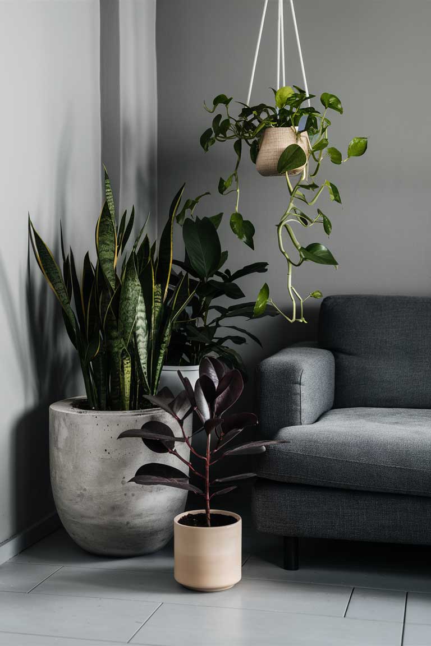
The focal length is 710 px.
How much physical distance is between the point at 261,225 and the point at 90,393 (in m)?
1.25

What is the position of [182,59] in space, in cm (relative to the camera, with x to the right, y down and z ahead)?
(-15, -121, 327)

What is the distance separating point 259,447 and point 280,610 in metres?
0.46

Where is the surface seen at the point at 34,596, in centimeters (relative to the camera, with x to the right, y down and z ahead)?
(-51, 78, 202)

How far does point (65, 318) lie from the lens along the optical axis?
239cm

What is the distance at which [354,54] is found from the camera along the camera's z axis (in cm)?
310

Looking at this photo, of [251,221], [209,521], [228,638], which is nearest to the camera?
[228,638]

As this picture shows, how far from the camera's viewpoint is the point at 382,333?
283 centimetres

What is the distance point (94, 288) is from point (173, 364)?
517 millimetres

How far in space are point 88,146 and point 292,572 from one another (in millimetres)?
1802

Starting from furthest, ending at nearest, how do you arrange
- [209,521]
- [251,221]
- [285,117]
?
[251,221]
[285,117]
[209,521]

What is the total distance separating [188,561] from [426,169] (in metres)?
1.95

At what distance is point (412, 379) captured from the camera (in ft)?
9.11

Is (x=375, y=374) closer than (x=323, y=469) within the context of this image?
No

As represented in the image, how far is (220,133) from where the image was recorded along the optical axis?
9.34 ft

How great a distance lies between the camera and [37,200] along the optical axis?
2.50m

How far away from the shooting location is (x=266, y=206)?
321 cm

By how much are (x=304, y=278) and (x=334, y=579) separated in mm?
1427

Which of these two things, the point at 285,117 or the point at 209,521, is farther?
the point at 285,117

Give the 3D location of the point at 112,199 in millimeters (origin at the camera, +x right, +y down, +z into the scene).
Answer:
(-356, -428, 2469)

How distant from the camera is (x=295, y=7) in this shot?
3152mm

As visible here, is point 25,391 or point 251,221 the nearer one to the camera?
point 25,391

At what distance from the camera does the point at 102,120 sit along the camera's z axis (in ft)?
9.82
